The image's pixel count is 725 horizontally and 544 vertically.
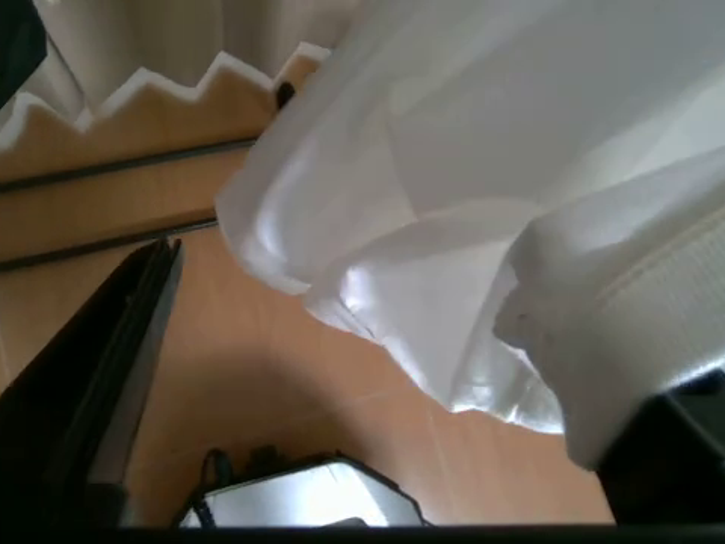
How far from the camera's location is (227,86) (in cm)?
114.9

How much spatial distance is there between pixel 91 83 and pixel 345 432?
35.63 inches

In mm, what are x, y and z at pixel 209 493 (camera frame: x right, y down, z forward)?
(-245, 353, 763)

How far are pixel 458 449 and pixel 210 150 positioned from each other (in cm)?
88.4

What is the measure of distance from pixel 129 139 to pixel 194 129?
5.75 inches

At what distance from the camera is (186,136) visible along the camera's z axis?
1097 mm

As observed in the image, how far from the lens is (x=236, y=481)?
0.798 m

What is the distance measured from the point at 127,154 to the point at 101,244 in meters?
0.211

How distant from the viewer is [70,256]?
38.57 inches

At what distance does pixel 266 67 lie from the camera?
44.59 inches

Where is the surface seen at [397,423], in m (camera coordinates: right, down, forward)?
(0.076, 0.340, 1.119)

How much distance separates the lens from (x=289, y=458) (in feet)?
3.416

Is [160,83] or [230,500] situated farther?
[160,83]

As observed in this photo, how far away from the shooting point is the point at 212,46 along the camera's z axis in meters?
1.053

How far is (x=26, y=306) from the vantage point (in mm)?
945

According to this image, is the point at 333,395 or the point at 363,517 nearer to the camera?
the point at 363,517

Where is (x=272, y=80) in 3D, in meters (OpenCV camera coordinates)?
(-0.220, -0.464, 1.180)

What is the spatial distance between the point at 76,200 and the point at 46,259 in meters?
0.141

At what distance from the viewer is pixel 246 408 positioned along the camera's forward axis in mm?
1033

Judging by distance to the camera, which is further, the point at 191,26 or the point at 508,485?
the point at 508,485

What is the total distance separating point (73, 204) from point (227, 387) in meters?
0.515
